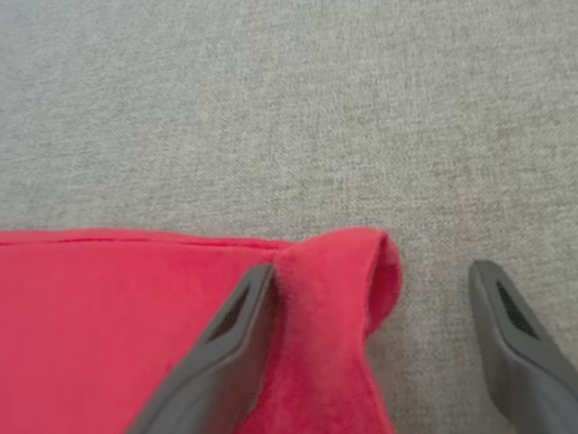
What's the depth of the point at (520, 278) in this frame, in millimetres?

93 millimetres

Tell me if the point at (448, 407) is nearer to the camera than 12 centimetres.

yes

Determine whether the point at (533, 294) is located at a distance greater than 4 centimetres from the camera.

yes

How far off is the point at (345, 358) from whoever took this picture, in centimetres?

9.4 centimetres

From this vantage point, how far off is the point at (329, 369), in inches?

3.7 inches

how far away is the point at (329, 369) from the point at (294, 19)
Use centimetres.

12.2 centimetres

